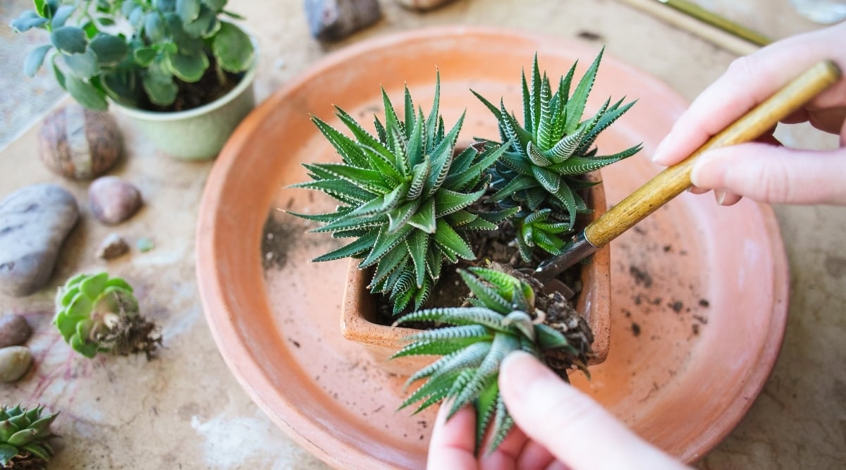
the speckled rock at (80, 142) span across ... 51 mm
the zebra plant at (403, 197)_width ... 84 mm
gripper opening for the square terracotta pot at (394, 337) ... 113 mm
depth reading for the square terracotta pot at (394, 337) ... 293 mm
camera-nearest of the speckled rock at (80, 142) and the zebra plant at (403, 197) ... the zebra plant
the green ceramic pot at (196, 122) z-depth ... 418 mm
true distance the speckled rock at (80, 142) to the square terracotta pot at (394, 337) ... 257 mm
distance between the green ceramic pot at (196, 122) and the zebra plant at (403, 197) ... 193 mm
